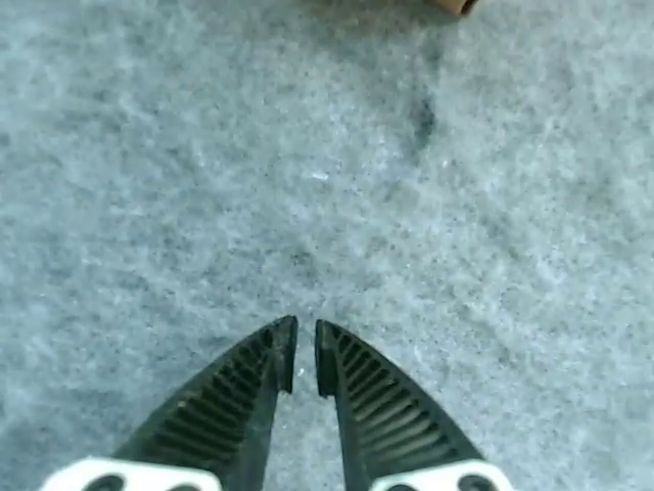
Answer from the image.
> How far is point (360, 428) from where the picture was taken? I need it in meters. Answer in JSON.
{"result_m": 0.086}
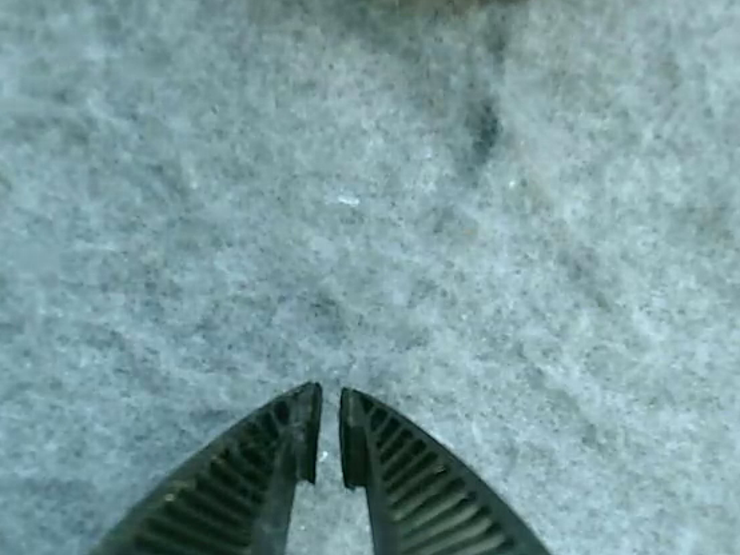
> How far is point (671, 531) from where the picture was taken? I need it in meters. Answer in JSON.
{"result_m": 0.139}
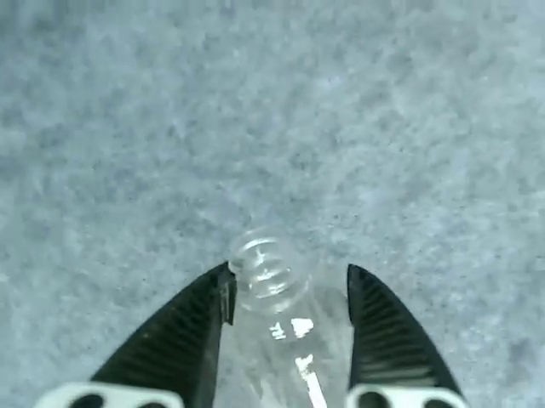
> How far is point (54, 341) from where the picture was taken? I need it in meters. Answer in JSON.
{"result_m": 0.160}
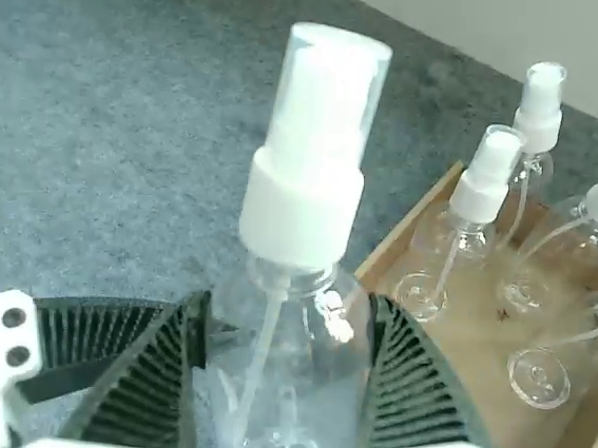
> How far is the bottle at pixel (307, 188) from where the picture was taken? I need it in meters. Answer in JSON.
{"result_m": 0.086}
